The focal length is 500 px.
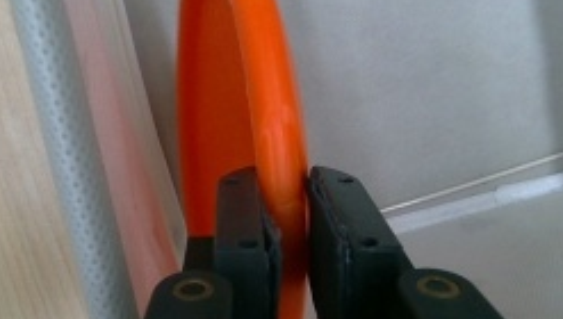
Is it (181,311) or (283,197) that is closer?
(181,311)

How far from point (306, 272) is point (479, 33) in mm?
220

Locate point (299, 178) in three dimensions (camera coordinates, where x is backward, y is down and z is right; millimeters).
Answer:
(-100, 4, 3)

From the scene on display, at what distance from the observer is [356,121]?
10.51 inches

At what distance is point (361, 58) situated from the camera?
26.3 cm

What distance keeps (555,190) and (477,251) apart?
0.074 m

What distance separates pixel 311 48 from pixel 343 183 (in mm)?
172

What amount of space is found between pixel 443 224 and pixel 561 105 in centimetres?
9.3

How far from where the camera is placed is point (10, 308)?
0.250m

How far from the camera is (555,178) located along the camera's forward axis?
0.289m

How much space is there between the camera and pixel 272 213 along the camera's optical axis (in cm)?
9.7

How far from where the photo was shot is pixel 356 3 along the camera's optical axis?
259 mm

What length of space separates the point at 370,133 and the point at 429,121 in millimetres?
33

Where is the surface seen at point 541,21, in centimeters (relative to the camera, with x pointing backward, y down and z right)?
(-27.6, -7.3, 13.7)

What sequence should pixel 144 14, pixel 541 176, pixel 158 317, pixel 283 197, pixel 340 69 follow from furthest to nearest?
pixel 541 176 → pixel 340 69 → pixel 144 14 → pixel 283 197 → pixel 158 317

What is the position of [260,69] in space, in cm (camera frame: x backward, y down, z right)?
(-10.2, -1.8, -0.4)

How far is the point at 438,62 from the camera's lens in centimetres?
27.0

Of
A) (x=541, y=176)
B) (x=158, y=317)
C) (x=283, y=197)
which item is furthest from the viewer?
(x=541, y=176)

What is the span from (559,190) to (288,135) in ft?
0.794

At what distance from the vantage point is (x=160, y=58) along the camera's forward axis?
0.247 m

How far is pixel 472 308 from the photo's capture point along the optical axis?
0.066 meters

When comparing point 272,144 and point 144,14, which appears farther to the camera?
point 144,14

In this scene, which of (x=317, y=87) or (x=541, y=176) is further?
(x=541, y=176)
